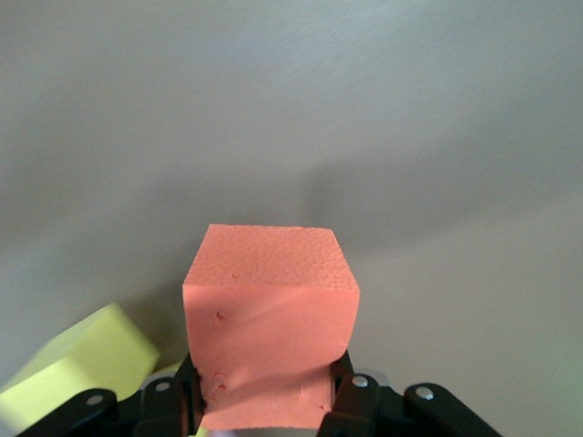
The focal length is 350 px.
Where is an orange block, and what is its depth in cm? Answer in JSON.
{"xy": [270, 291], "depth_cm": 11.6}
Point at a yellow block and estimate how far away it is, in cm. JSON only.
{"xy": [104, 352], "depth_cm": 23.0}
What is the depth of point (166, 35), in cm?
21.8
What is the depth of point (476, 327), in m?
0.29
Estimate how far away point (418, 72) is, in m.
0.23
